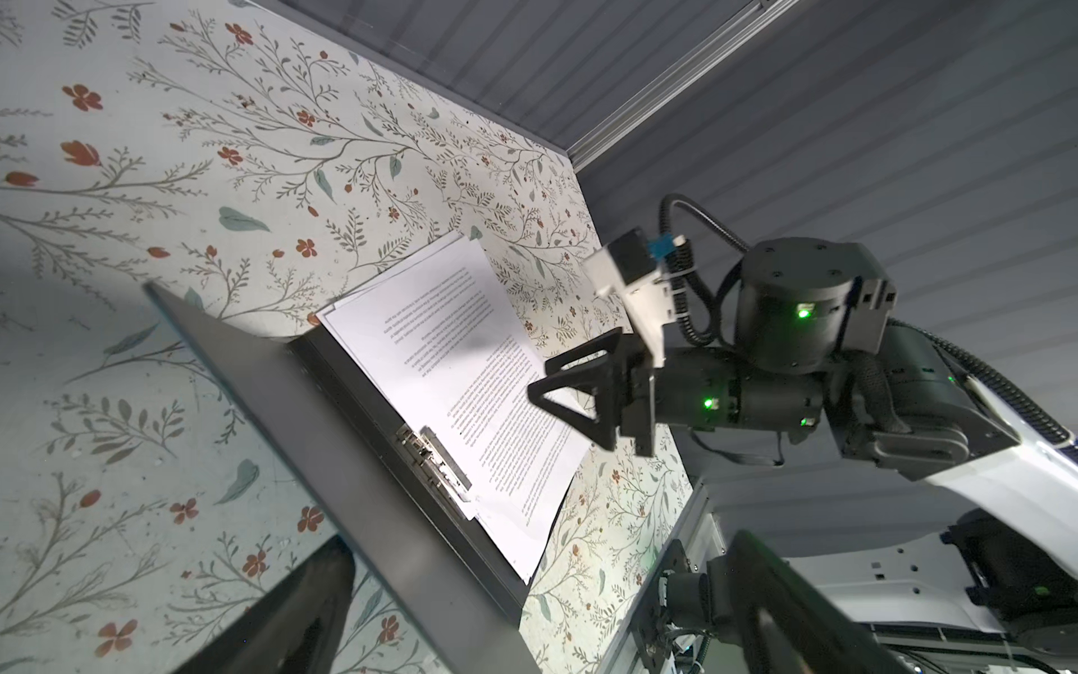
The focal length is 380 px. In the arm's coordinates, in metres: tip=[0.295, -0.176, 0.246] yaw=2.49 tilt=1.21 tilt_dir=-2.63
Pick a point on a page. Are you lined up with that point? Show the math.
Page: at (432, 333)
Spot straight below the gripper: (255, 582)
Error right in the picture ≈ 0.085 m
Error up in the picture ≈ 0.205 m
Picture right, in the arm's axes = (cos(yaw), sin(yaw)) = (cos(2.49), sin(2.49)) = (-0.795, 0.606)
Picture up, in the arm's axes = (-sin(yaw), cos(yaw)) = (-0.606, -0.795)
Move = error right * picture right + error up * picture up = 0.085 * (-0.795, 0.606) + 0.205 * (-0.606, -0.795) = (-0.192, -0.111) m
Target = tip + move = (0.295, -0.176) + (-0.192, -0.111) = (0.103, -0.287) m
Distance to move = sqrt((-0.192)^2 + (-0.111)^2) = 0.222 m
Lined up (within 0.02 m)? 0.222 >= 0.02, so no
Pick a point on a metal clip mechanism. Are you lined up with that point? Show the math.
Metal clip mechanism: at (424, 445)
Spot straight below the gripper: (255, 582)
Error right in the picture ≈ 0.096 m
Error up in the picture ≈ 0.098 m
Picture right, in the arm's axes = (cos(yaw), sin(yaw)) = (cos(2.49), sin(2.49)) = (-0.795, 0.606)
Picture up, in the arm's axes = (-sin(yaw), cos(yaw)) = (-0.606, -0.795)
Move = error right * picture right + error up * picture up = 0.096 * (-0.795, 0.606) + 0.098 * (-0.606, -0.795) = (-0.136, -0.020) m
Target = tip + move = (0.295, -0.176) + (-0.136, -0.020) = (0.159, -0.196) m
Distance to move = sqrt((-0.136)^2 + (-0.020)^2) = 0.137 m
Lined up (within 0.02 m)? 0.137 >= 0.02, so no
